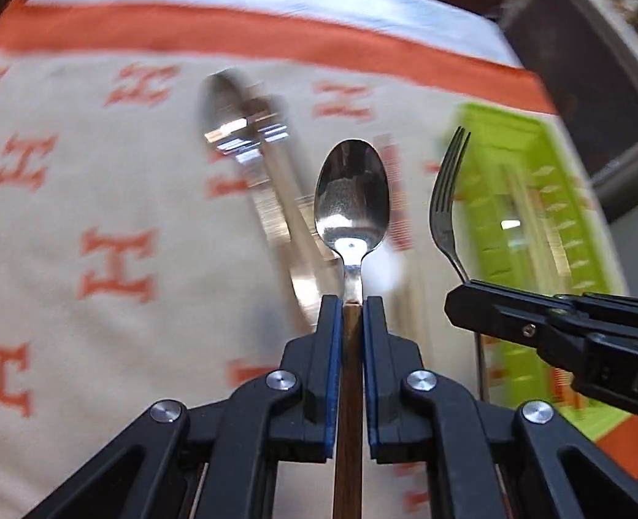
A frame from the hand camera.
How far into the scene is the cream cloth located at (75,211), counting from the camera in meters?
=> 0.202 meters
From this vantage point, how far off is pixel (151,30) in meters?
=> 0.266 meters
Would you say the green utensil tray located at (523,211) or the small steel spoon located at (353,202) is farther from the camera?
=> the green utensil tray
